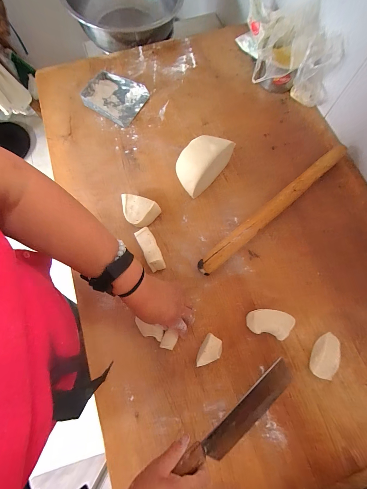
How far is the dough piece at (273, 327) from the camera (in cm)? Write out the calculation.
Edge pixels: (246, 316), (292, 329)
Actual span ≈ 9.6 cm
Span in pixels = √((292 − 246)² + (329 − 316)²) = 48 px
Focal length ≈ 220 px
Depth = focal length × actual span / span in pixels = 220 × 9.6 / 48 = 44.0 cm
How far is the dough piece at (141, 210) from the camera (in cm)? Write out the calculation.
Edge pixels: (122, 210), (161, 210)
Actual span ≈ 9.0 cm
Span in pixels = 161 − 122 = 39 px
Depth = focal length × actual span / span in pixels = 220 × 9.0 / 39 = 50.8 cm
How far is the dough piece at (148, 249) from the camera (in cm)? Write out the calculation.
Edge pixels: (140, 228), (160, 270)
Actual span ≈ 10.2 cm
Span in pixels = √((160 − 140)² + (270 − 228)²) = 47 px
Depth = focal length × actual span / span in pixels = 220 × 10.2 / 47 = 47.7 cm
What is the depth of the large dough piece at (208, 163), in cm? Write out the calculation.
Edge pixels: (231, 141), (185, 191)
Actual span ≈ 16.4 cm
Span in pixels = √((231 − 185)² + (191 − 141)²) = 68 px
Depth = focal length × actual span / span in pixels = 220 × 16.4 / 68 = 53.1 cm
